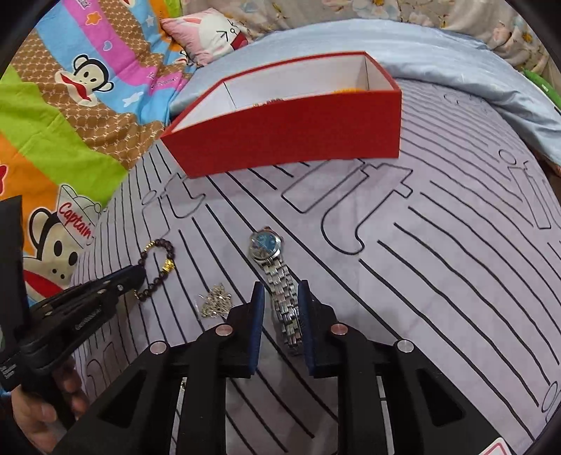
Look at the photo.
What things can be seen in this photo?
A red open box, a beaded bracelet, a small shiny silvery item, a strap-like item with a round bluish end, patterned bedding and a black gripper are in view.
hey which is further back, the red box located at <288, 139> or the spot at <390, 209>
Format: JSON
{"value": "red box located at <288, 139>"}
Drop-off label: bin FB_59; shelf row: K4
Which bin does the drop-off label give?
The drop-off label gives bin FB_59.
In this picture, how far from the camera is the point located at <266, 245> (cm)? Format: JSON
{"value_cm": 15.0}
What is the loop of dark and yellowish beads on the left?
A beaded bracelet
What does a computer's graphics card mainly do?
It mainly renders images and video for display on a screen.
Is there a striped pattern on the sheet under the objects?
Yes, the sheet has thin dark stripes on it.
